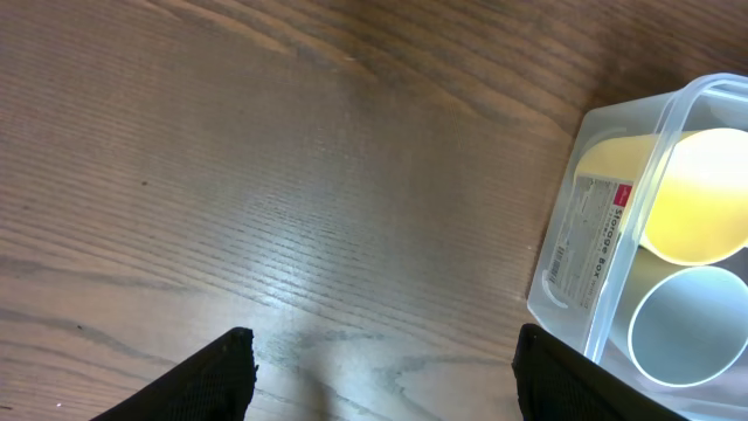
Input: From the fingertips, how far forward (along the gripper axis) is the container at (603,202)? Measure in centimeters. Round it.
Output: about 13 centimeters
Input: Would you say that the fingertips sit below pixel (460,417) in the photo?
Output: no
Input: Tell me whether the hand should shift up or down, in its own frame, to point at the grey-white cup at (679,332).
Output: down
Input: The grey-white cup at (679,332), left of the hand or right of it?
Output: right
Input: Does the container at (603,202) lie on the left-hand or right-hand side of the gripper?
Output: right
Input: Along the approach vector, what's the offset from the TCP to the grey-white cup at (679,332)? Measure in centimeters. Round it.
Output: about 12 centimeters
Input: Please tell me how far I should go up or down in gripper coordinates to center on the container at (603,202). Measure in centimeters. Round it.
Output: 2 centimeters down
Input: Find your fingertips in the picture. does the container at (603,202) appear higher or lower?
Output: higher
